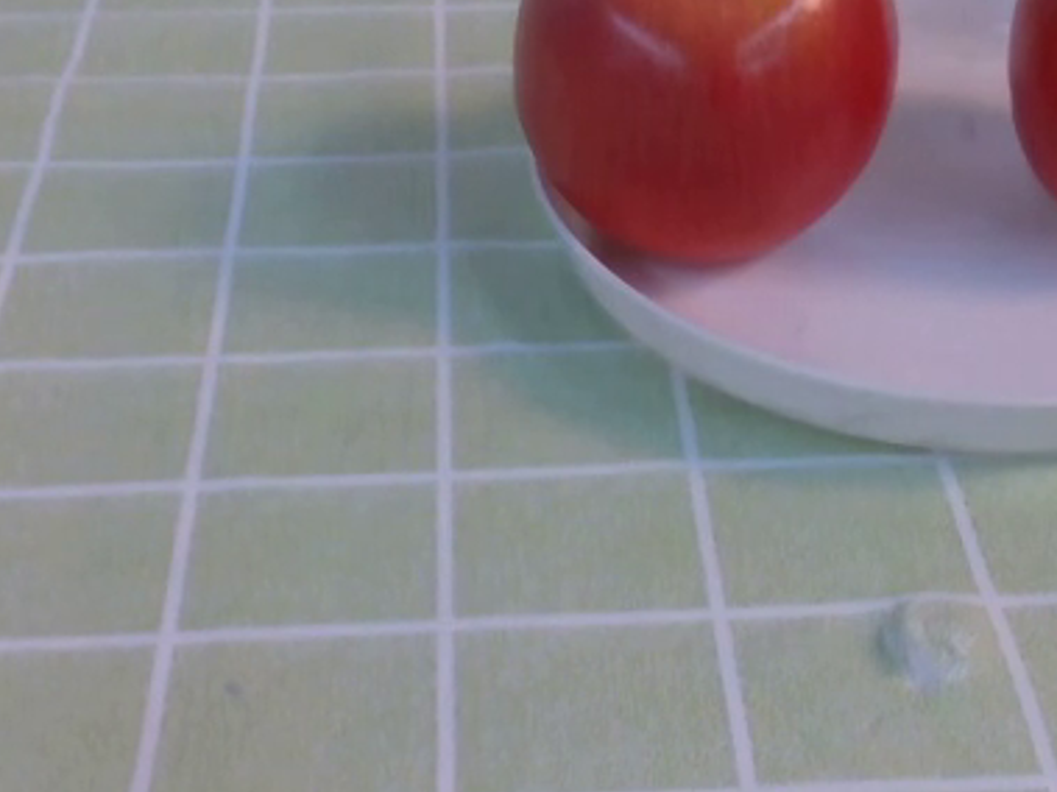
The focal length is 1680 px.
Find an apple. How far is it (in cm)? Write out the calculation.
Pixel: (706, 15)
Edge pixels: (514, 52), (896, 52)
Apparent size = 896 - 514 = 382 px
True size: about 7.7 cm
Depth = focal length * true size / apparent size = 1680 * 7.7 / 382 = 33.9 cm
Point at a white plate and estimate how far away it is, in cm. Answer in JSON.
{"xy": [949, 313], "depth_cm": 35.7}
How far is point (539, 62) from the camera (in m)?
0.338
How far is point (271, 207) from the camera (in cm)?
39.4
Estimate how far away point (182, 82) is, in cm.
43.9
